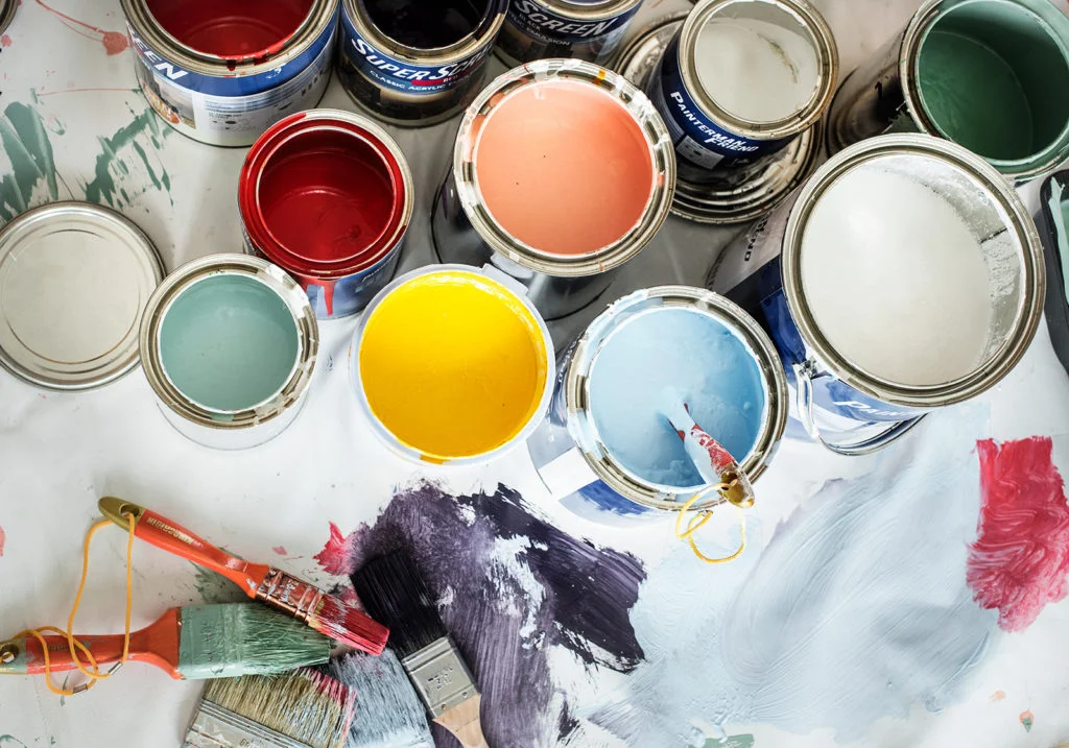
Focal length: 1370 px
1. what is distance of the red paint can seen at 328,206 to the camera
920 millimeters.
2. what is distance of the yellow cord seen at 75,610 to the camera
889 millimeters.
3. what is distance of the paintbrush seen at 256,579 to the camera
868 millimeters.
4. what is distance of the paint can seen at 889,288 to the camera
873 millimeters.
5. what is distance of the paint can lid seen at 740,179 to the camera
968 millimeters.
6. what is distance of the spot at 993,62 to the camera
961 millimeters.
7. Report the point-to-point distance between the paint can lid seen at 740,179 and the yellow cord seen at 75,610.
536 millimeters.
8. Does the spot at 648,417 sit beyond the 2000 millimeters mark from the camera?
Nope.
